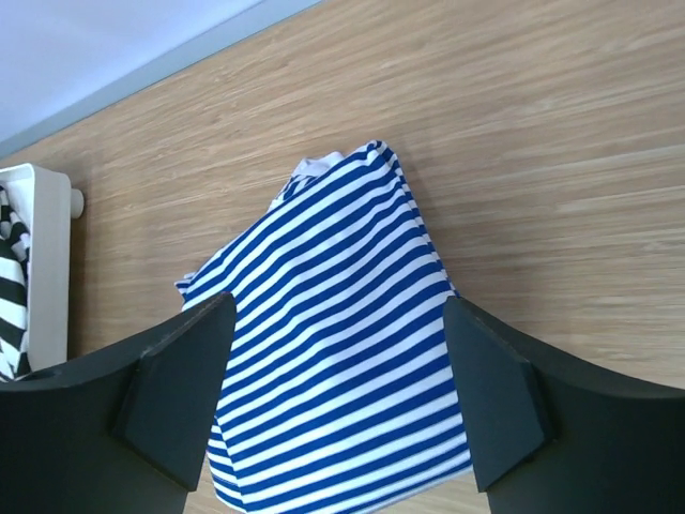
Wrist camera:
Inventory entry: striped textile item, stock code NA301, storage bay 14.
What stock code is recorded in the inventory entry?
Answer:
The recorded stock code is NA301.
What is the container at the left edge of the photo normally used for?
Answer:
It is normally used for holding or storing items.
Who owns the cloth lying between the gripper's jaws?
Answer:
The photo does not show who owns the cloth, so I cannot tell.
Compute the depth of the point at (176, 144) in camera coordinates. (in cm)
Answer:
33.9
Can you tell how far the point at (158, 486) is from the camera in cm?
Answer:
9.2
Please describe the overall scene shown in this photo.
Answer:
A piece of blue and white striped fabric lies on a wood-grain surface between two dark gripper jaws. At the left edge, part of a white container holds black and white patterned cloth. A pale surface is visible in the upper left corner.
